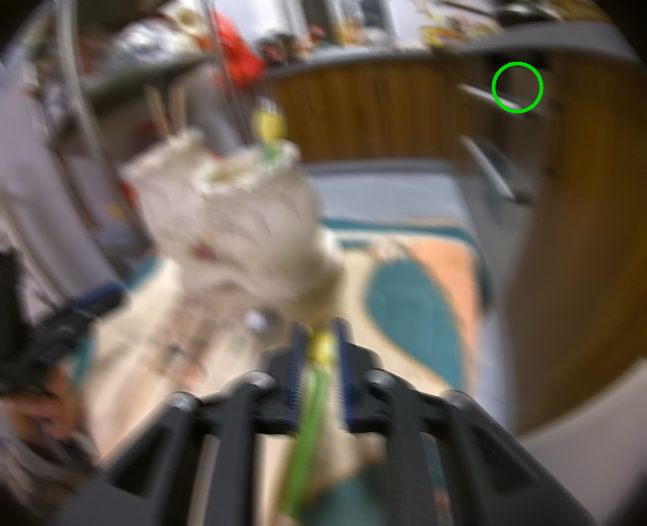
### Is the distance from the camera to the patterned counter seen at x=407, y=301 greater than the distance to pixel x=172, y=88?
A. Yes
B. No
B

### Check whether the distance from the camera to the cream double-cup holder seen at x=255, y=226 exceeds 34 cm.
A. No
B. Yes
A

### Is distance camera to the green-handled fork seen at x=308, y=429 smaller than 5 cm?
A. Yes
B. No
B

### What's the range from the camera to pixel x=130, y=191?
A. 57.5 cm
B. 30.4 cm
A

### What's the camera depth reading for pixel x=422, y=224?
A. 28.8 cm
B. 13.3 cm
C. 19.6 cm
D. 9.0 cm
A

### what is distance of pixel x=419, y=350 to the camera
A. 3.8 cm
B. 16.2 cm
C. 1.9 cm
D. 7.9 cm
B

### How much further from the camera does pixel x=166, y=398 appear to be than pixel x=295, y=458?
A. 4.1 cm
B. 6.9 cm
A

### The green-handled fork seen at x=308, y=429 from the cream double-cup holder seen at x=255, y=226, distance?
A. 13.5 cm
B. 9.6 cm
A

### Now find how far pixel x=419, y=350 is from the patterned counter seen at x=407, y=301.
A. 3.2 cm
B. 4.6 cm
B

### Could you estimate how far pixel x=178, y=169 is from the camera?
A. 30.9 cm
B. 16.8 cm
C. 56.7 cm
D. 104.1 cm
B

